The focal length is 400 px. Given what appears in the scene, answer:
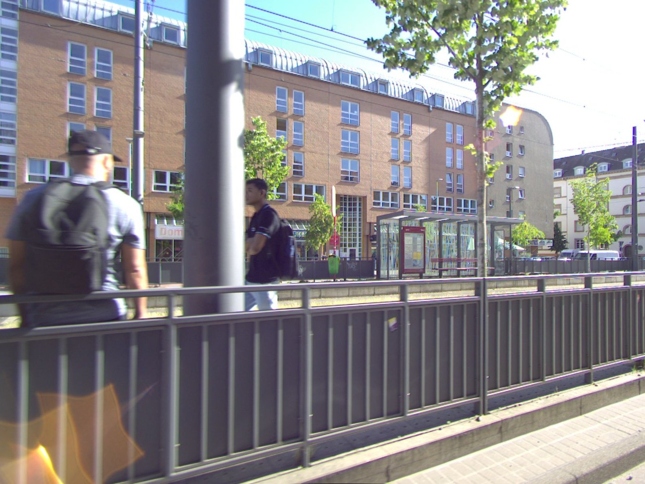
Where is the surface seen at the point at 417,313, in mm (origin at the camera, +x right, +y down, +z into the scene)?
(2104, 1532, 8691)

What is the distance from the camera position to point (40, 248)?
1.56 m

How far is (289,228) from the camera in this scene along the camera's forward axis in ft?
11.1

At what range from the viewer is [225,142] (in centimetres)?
224

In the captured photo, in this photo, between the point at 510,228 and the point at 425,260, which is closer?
the point at 425,260

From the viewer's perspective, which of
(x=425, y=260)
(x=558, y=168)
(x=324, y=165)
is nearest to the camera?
(x=425, y=260)

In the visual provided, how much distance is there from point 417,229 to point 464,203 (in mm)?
33912

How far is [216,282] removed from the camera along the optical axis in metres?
2.18

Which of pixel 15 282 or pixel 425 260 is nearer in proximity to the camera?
pixel 15 282

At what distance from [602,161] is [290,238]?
80.7 m

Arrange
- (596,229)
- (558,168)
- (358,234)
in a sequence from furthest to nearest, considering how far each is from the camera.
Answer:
1. (558,168)
2. (596,229)
3. (358,234)

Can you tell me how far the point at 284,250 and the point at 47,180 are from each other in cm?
191

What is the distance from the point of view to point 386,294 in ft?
40.1

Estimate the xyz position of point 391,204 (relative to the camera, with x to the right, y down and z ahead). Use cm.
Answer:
(863, -448, 4885)

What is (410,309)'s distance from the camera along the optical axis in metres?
9.37

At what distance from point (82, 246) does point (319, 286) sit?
113cm

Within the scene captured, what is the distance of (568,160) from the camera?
74.0 m

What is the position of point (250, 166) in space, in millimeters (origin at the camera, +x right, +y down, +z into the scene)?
(-2559, -2586, 14335)

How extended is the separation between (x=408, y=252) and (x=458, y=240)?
330 cm

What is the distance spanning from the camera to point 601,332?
11.8 feet

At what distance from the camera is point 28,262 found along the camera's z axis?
1566mm

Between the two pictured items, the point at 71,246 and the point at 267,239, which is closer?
the point at 71,246

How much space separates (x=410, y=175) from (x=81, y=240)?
43.0 metres
